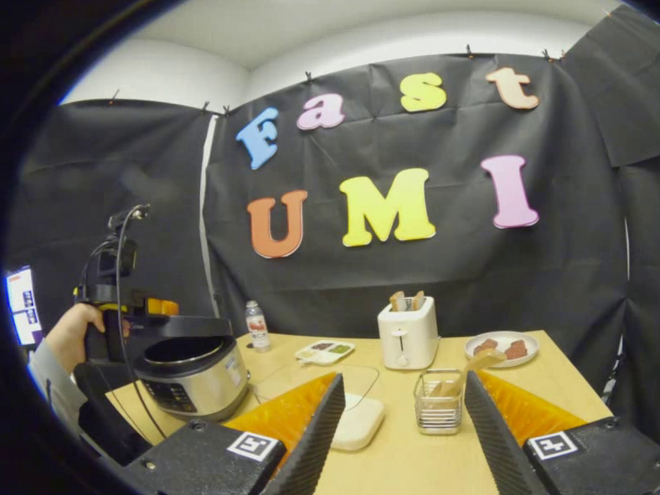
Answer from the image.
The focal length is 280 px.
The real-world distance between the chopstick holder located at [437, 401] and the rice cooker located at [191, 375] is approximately 429 mm.
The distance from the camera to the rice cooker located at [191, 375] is 390 mm.
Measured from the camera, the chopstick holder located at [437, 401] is 319 mm away.
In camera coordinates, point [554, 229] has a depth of 671 mm.
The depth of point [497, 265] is 764 mm.
